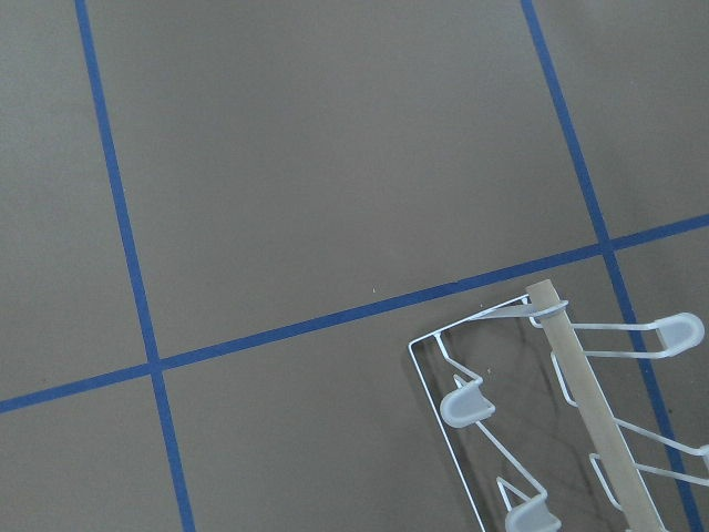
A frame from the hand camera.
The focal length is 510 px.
d(the cup holder at (555, 422), the surface at (309, 343)):
217 millimeters.
depth to the surface at (485, 109):
461 millimeters.
the surface at (260, 392) depth:
442 millimeters.
est. distance the surface at (393, 479) to the surface at (485, 109):
331 millimeters.
line length the surface at (268, 333) to the surface at (260, 392):
51 millimeters.
